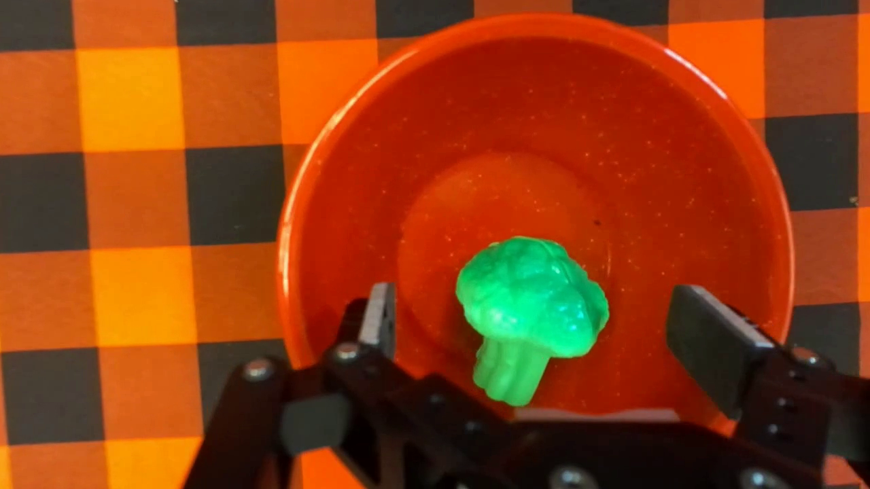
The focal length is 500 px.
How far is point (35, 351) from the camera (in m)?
0.220
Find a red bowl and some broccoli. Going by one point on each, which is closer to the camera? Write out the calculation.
Red bowl: pixel (535, 128), depth ~ 19.6 cm
Broccoli: pixel (533, 301), depth ~ 16.4 cm
Comparison: 16.4 < 19.6
Closer to the camera: broccoli
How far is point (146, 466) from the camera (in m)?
0.224
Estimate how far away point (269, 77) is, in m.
0.213
